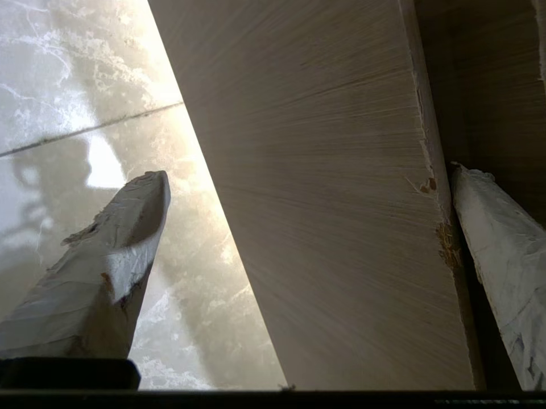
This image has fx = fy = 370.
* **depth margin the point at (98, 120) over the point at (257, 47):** 26.6 cm
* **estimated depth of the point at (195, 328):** 51.5 cm
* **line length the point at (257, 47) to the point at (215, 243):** 37.2 cm
